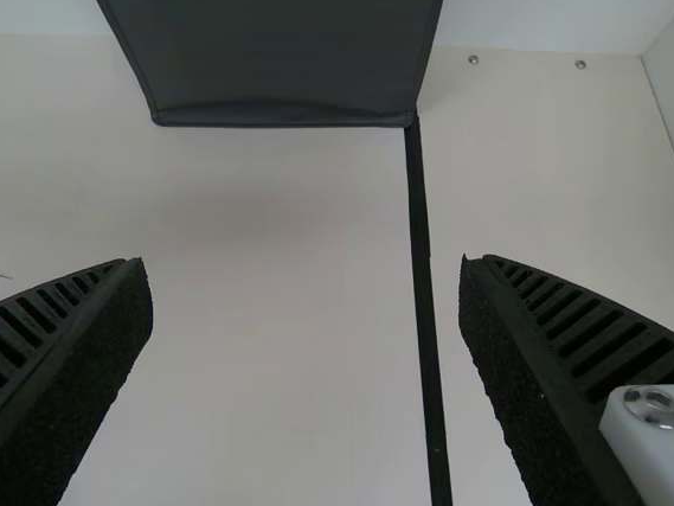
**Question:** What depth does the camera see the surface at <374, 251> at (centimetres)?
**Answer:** About 47.0 cm from the camera.

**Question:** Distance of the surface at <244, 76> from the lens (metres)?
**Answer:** Maybe 0.454 m.

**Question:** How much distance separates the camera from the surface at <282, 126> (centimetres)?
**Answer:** 52.2 cm.

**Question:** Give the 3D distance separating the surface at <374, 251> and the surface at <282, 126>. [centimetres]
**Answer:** Straight line: 18.1 cm.

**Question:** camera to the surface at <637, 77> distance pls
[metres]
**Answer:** Approximately 0.584 m.

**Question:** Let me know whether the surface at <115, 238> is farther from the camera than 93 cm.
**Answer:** no

